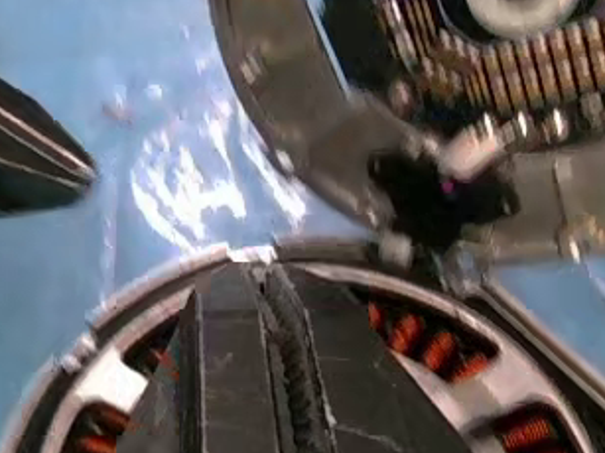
9 centimetres: is the point at (590, 396) farther than that from the camera? Yes or no?
Answer: yes
Which is the far one, the point at (527, 424) or the point at (148, 396)?
Answer: point at (527, 424)
the depth at the point at (213, 168)? Answer in cm. Number only.
Answer: 19.7
